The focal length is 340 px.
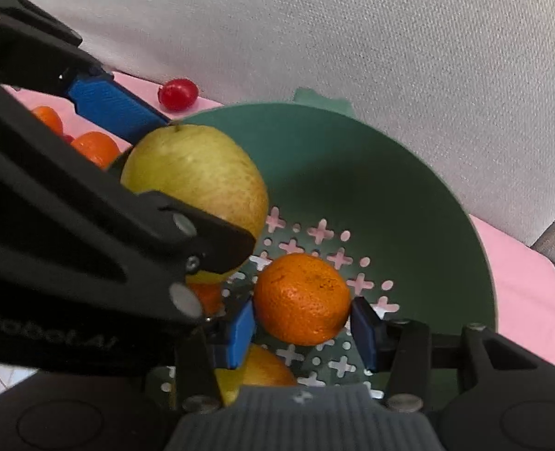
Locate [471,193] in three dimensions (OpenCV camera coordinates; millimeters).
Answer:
(151, -26, 243)

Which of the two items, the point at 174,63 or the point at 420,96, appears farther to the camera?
the point at 174,63

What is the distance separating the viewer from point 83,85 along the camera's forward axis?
0.309 feet

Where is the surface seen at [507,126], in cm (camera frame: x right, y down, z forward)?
(16.0, -7.1, 20.0)

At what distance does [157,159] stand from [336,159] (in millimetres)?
98

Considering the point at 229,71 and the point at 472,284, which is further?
the point at 229,71

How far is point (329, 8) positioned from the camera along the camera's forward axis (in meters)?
0.201

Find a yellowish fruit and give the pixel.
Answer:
(254, 376)

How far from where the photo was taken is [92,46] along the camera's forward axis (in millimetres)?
289

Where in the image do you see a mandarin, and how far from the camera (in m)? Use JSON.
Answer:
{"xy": [302, 298], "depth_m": 0.129}

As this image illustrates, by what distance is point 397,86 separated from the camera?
0.715 feet

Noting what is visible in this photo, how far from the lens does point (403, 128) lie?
23.5cm

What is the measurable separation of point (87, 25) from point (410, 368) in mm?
389

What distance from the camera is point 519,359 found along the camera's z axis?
0.205 ft

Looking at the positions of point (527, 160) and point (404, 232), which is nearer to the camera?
point (404, 232)

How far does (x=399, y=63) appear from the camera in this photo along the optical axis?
20.7cm

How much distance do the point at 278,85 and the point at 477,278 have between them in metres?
0.197

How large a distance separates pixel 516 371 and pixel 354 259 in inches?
5.76

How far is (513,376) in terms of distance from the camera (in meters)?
0.055
